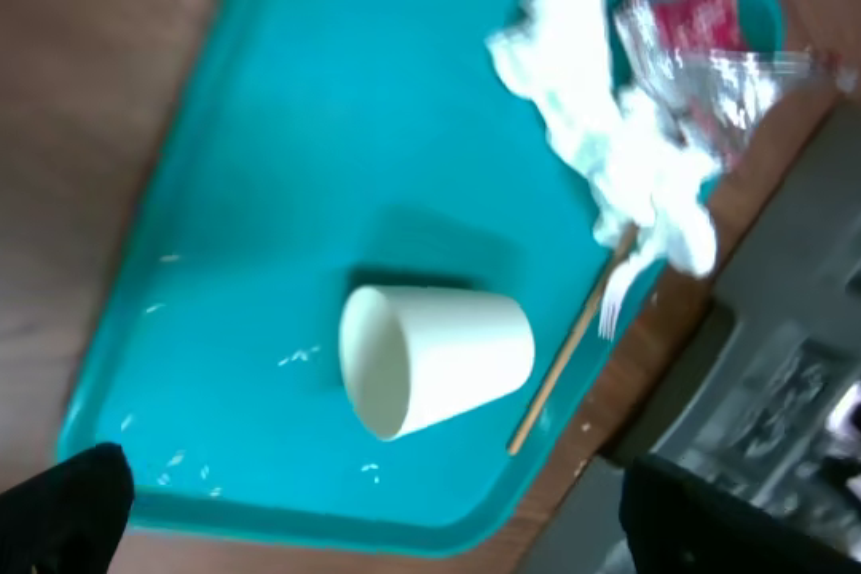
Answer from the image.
The horizontal offset in the image from the tool tip to the cup is 1.1 inches right.
Along where the gripper points, the separation between its tips and the cup is 5.1 inches.
